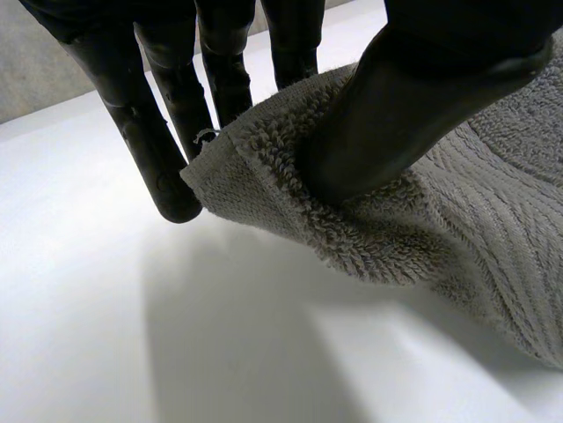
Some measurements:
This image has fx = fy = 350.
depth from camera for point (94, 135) roughly 491 mm
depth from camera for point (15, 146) roughly 522 mm
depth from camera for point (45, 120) roughly 578 mm
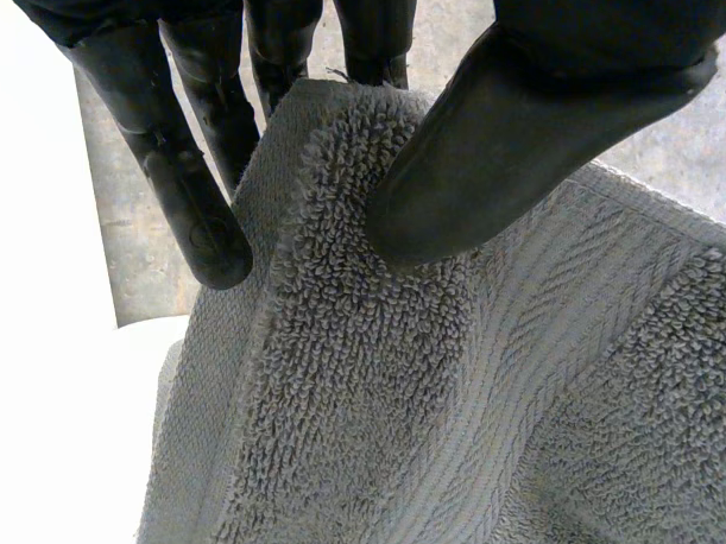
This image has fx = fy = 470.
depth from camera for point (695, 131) roughly 708 mm
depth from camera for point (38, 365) roughly 454 mm
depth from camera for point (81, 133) roughly 579 mm
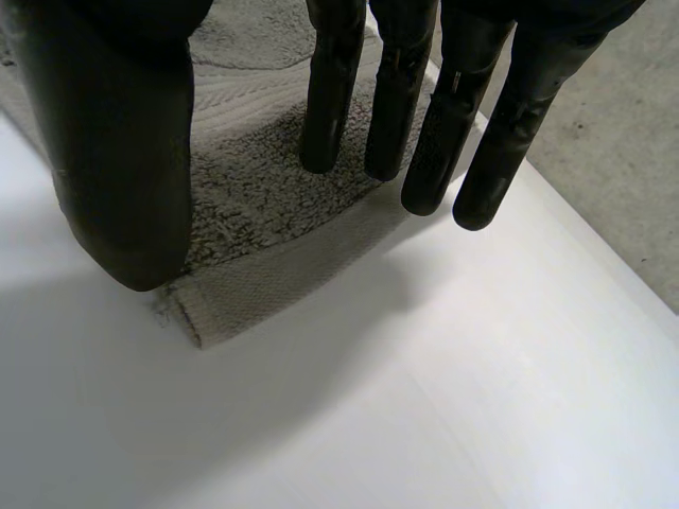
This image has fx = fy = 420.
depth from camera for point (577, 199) roughly 572 mm
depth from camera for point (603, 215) roughly 557 mm
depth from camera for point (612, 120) roughly 534 mm
